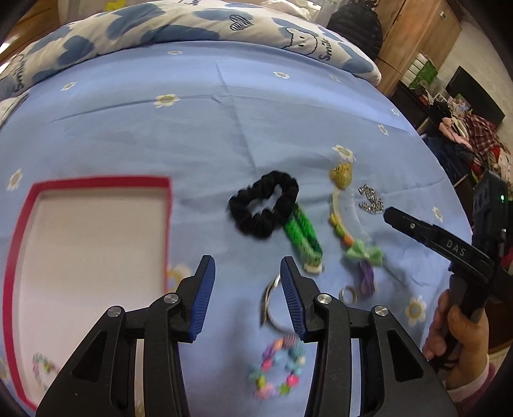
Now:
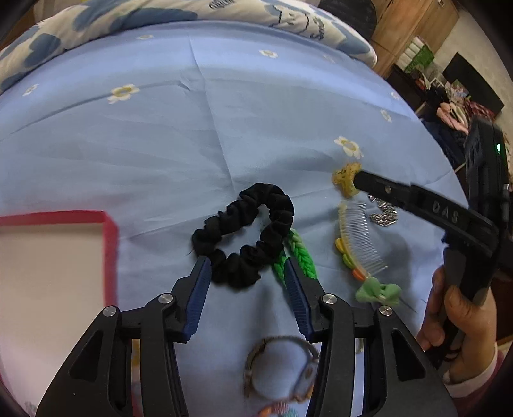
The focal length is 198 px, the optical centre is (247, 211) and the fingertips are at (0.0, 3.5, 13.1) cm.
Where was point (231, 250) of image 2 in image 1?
[255, 211]
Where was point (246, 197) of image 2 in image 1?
[266, 178]
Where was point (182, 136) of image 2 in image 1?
[218, 137]
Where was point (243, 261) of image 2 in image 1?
[264, 216]
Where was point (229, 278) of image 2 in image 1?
[253, 230]
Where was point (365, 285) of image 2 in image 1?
[353, 246]
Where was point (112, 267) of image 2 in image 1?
[168, 218]
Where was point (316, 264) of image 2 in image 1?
[315, 229]
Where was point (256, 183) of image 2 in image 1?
[273, 171]
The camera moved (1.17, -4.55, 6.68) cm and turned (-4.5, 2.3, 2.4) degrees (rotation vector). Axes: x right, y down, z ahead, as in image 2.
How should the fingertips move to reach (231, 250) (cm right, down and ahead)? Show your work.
In image 1: (255, 211)
Lens distortion: small
Without the rotation = (255, 211) rotated by (4.5, -2.3, -2.4) degrees = (247, 195)
Shift in y = 195 - 250 = -55 px
Pixels from centre = 195 - 211 = -16 px
Depth = (focal length * move down - pixels from centre * move ahead) / shift = (198 * (-4.55) - (-16) * 6.68) / (-55) = (-900.9 - (-106.88)) / (-55) = -794.02 / (-55) = 14.4 cm
Right of the camera = (x - centre x) * depth / focal length = (231 - 247) * 14.4 / 198 = -1.2 cm
Down from the camera = (y - centre y) * depth / focal length = (250 - 211) * 14.4 / 198 = 2.8 cm
Offset = (right, down, depth) - fingertips = (-1.2, 2.8, 14.4) - (0.0, 3.5, 13.1) = (-1.2, -0.7, 1.3) cm
Between the fingers? maybe
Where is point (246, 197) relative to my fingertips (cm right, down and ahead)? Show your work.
In image 1: (266, 178)
Lens distortion: small
Without the rotation = (266, 178) rotated by (4.5, -2.3, -2.4) degrees = (257, 161)
Shift in y = 161 - 197 = -36 px
Pixels from centre = 161 - 211 = -50 px
Depth = (focal length * move down - pixels from centre * move ahead) / shift = (198 * (-4.55) - (-50) * 6.68) / (-36) = (-900.9 - (-334)) / (-36) = -566.9 / (-36) = 15.7 cm
Right of the camera = (x - centre x) * depth / focal length = (246 - 247) * 15.7 / 198 = -0.1 cm
Down from the camera = (y - centre y) * depth / focal length = (197 - 211) * 15.7 / 198 = -1.1 cm
Offset = (right, down, depth) - fingertips = (-0.1, -1.1, 15.7) - (0.0, 3.5, 13.1) = (-0.1, -4.6, 2.6) cm
Between the fingers? no
